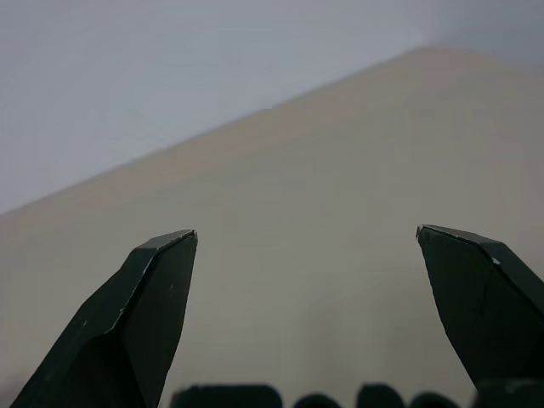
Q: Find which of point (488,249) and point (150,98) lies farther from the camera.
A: Point (150,98).
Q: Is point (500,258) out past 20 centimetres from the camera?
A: No.
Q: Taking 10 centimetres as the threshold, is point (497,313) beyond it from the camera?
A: No.
